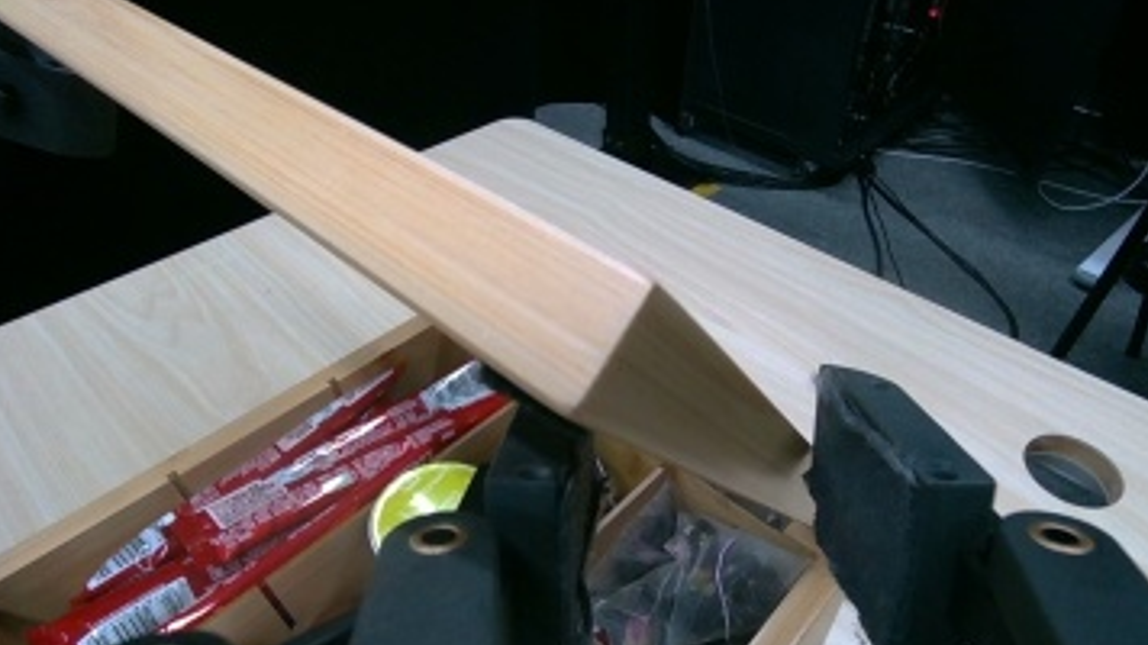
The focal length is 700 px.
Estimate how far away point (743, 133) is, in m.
1.798
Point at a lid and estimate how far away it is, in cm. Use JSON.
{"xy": [362, 195], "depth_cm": 8.0}
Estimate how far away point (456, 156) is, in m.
0.609
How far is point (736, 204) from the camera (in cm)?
173.9
